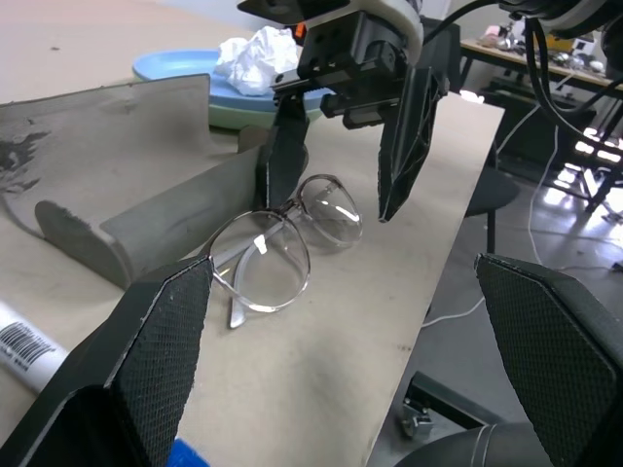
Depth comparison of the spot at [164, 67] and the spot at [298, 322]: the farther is the spot at [164, 67].
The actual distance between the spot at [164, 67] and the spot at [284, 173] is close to 248 millimeters.
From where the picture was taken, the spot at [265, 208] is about 206 millimeters away.
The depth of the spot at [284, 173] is 219 millimeters.
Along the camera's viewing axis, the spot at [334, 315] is 171 millimeters out.
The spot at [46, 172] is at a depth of 187 millimeters.
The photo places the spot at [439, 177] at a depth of 325 millimeters.
